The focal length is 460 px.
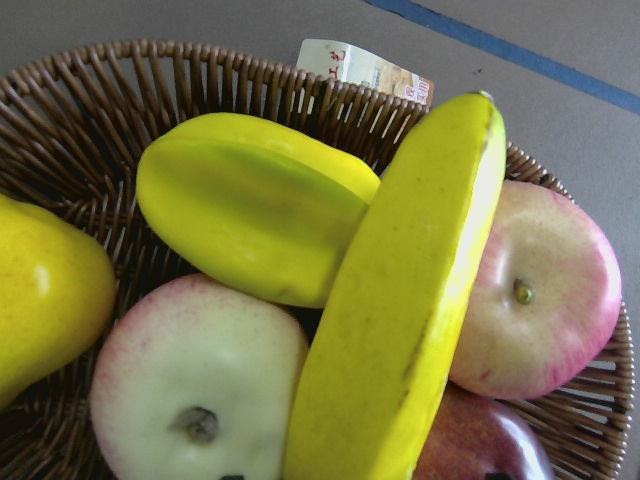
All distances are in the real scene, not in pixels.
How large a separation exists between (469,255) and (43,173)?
6.67 inches

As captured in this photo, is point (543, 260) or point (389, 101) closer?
point (543, 260)

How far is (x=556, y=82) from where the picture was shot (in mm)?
256

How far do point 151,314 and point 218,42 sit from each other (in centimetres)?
14.3

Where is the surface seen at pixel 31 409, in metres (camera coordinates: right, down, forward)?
(-0.123, 0.073, 0.196)

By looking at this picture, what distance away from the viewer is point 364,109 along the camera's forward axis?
0.638 feet

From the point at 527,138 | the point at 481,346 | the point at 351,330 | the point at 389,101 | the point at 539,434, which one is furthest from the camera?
the point at 527,138

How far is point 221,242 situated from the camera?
156mm

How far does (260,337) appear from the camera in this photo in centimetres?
15.1

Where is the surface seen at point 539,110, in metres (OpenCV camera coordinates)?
(0.120, -0.070, 0.254)

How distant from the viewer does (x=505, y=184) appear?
0.558 feet

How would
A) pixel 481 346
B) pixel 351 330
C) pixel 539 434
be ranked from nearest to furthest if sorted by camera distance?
pixel 351 330 → pixel 481 346 → pixel 539 434

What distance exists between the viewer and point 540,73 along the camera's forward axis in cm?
25.5

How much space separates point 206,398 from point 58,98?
0.126 metres

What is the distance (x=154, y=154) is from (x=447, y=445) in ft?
0.477

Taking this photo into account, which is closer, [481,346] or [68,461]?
[481,346]

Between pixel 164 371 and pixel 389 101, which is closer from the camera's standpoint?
pixel 164 371

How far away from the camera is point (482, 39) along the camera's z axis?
250 mm

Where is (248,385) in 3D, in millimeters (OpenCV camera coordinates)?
(-23, 46, 145)

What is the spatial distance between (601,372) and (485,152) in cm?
13.9

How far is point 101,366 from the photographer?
5.71 inches

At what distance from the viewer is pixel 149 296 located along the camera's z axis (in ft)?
0.516

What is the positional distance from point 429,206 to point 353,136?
0.078 m
